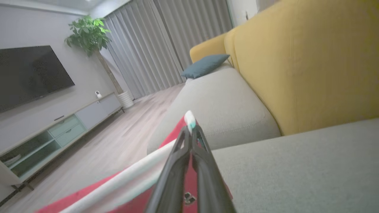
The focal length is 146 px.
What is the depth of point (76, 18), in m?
2.983
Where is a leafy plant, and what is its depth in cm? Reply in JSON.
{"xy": [88, 35], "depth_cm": 277.2}
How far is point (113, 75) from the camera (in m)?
3.296
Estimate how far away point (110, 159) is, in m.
1.462
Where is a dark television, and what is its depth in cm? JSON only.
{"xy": [30, 74], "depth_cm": 194.4}
